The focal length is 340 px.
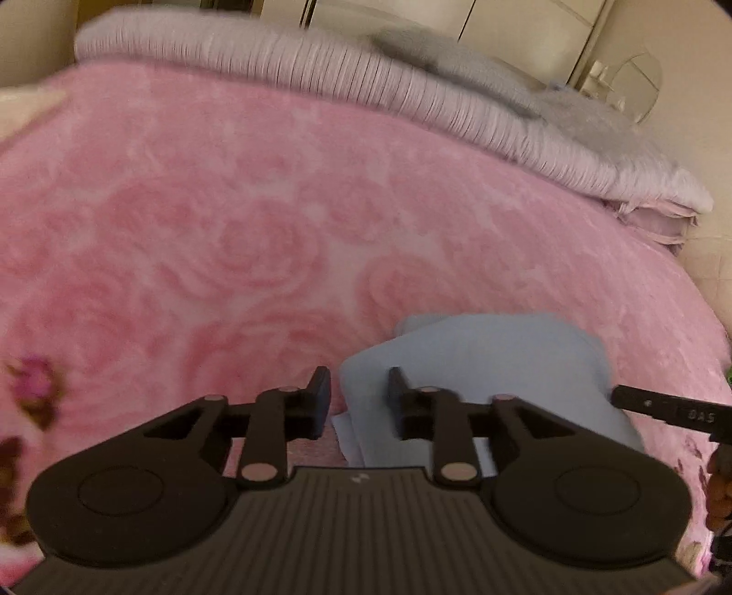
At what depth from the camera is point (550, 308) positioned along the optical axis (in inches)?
12.84

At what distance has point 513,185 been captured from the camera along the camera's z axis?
1.844 feet

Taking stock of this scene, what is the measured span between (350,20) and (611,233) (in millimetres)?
1667

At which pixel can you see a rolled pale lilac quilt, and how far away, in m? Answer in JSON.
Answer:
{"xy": [366, 87], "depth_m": 0.573}

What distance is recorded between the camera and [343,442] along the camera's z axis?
0.155 m

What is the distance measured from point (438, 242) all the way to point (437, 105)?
41.4 centimetres

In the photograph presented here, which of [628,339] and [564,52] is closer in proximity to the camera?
[628,339]

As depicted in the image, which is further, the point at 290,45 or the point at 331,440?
the point at 290,45

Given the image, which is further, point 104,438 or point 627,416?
point 627,416

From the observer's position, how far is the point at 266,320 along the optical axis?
0.205 metres

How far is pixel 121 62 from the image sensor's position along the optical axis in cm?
51.1

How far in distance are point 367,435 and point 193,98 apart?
55.5 cm

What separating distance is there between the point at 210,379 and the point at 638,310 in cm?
59.0

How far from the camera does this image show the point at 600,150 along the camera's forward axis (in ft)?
2.300

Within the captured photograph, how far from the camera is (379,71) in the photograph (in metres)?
0.561

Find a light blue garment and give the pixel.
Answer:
(494, 361)

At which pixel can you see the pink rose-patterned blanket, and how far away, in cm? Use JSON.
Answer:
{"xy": [228, 219], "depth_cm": 26.4}

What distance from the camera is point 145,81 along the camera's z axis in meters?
0.459

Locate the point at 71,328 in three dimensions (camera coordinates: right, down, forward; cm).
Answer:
(-16.9, 2.0, 14.7)

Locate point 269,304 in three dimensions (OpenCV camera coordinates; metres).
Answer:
(-0.058, 0.007, 0.215)
